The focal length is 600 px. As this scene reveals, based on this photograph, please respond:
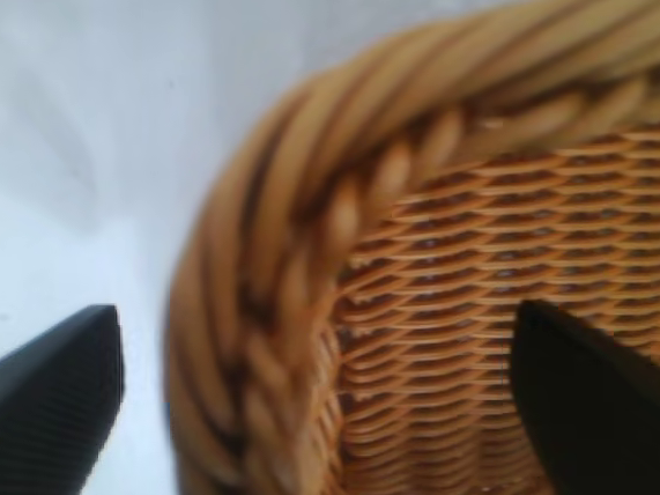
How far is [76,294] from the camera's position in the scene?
0.522 ft

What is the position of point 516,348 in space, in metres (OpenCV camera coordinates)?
(0.037, 0.020, 0.122)

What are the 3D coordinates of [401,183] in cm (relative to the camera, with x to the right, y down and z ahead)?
(1.8, -1.6, 14.8)

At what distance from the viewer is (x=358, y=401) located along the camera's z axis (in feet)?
0.555

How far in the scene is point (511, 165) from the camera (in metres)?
0.153

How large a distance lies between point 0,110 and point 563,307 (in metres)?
0.156

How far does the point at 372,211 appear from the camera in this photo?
0.149m

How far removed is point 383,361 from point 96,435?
0.080 m

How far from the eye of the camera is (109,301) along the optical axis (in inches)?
6.39

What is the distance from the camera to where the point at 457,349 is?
170 mm

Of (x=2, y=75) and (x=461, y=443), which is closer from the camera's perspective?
(x=2, y=75)

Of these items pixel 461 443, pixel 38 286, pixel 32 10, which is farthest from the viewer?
pixel 461 443

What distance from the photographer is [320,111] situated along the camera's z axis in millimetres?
152

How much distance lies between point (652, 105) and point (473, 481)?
125mm

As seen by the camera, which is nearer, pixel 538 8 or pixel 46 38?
pixel 46 38

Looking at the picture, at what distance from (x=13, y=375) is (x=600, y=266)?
0.150 meters

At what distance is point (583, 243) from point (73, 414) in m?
0.134

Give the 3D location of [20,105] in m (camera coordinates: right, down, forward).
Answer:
(-0.072, -0.033, 0.138)

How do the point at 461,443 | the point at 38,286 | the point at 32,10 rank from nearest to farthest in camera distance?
the point at 32,10
the point at 38,286
the point at 461,443

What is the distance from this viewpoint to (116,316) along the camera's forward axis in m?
0.118

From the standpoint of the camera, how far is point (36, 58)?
0.135 m

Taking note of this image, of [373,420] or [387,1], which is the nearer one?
[387,1]

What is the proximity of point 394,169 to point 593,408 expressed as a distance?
74 mm
